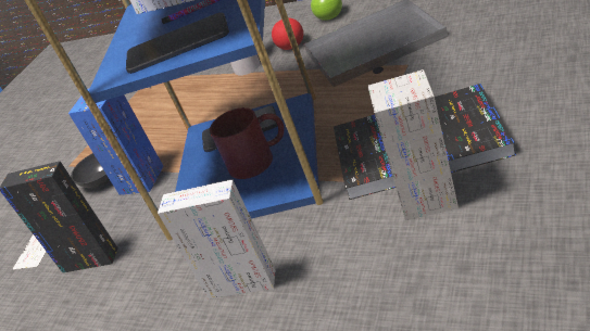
In the actual world, the mug @ (247,144) is how far from the pen @ (197,7)? In m, please. Number only.
Answer: 0.228
From the camera's point of view, is the spot at (373,190) or the spot at (125,187) farther away?
Answer: spot at (125,187)
The pen @ (197,7) is how far from the camera? In m, please. Number only.
Answer: 0.975
